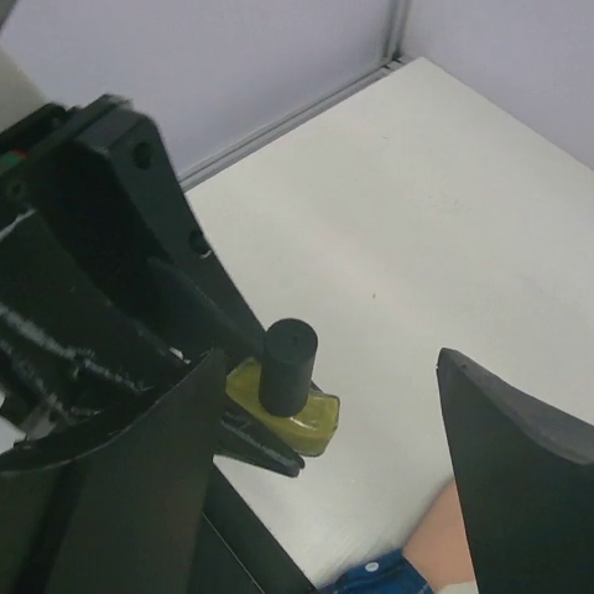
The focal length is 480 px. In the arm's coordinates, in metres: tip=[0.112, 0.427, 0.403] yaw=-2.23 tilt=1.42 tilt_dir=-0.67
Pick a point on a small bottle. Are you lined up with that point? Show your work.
Small bottle: pixel (274, 389)
Where the gripper would land if lowered vertically: (307, 517)
Offset right in the picture ~ -0.016 m
Offset up in the picture ~ -0.010 m (as if seen from straight overhead; perspective puts the point's pixel above the landing spot)
Picture right, in the arm's axes = (cos(yaw), sin(yaw)) = (cos(-2.23), sin(-2.23)) = (-0.612, -0.790)
Picture up, in the arm's axes = (-sin(yaw), cos(yaw)) = (0.790, -0.612)
Move = offset right * picture right + offset up * picture up = -0.016 * (-0.612, -0.790) + (-0.010) * (0.790, -0.612) = (0.002, 0.019) m
New position = tip + move = (0.112, 0.427) + (0.002, 0.019) = (0.114, 0.446) m
Distance to move = sqrt(0.002**2 + 0.019**2) = 0.019 m
Lined up (within 0.02 m)? 0.019 < 0.02, so yes
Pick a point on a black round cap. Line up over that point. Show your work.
Black round cap: pixel (290, 339)
Where the gripper would land if lowered vertically: (307, 517)
Offset right in the picture ~ -0.012 m
Offset up in the picture ~ -0.002 m
Picture right, in the arm's axes = (cos(yaw), sin(yaw)) = (cos(-2.23), sin(-2.23)) = (-0.612, -0.790)
Picture up, in the arm's axes = (-sin(yaw), cos(yaw)) = (0.790, -0.612)
Move = offset right * picture right + offset up * picture up = -0.012 * (-0.612, -0.790) + (-0.002) * (0.790, -0.612) = (0.006, 0.011) m
New position = tip + move = (0.112, 0.427) + (0.006, 0.011) = (0.118, 0.438) m
Distance to move = sqrt(0.006**2 + 0.011**2) = 0.013 m
Lined up before moving (within 0.02 m)? 0.013 < 0.02, so yes
